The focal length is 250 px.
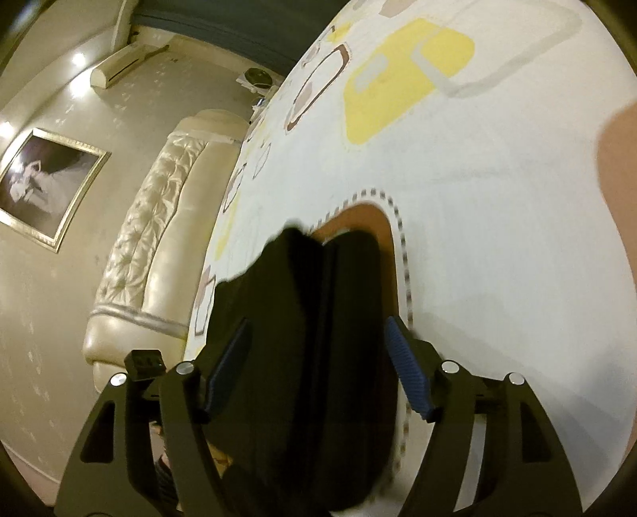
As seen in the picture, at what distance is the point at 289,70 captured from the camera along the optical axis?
228.5 centimetres

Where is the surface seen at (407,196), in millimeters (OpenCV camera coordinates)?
(59, -40, 153)

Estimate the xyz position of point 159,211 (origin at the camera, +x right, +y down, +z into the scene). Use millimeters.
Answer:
(-904, -251, 1163)

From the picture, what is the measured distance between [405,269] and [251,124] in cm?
194.5

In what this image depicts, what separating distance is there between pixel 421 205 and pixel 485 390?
0.111 meters

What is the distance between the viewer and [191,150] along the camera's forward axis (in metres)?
1.388

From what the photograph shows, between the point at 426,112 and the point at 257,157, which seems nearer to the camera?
the point at 426,112

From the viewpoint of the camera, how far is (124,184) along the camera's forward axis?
4.228 feet

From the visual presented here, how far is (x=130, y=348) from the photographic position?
2.666 ft

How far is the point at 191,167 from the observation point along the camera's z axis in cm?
133.6

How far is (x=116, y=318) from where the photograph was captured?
83.4 centimetres

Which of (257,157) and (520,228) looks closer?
(520,228)

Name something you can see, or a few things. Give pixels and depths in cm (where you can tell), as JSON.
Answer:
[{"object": "pants", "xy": [310, 302]}, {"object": "cream tufted headboard", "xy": [159, 239], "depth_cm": 109.9}]

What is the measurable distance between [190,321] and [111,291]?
1.567 ft

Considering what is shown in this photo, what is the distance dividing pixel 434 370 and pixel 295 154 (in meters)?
0.402

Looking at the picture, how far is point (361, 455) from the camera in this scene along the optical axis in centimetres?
9.5

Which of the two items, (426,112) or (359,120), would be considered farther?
(359,120)

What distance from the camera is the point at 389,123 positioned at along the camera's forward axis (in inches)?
7.55
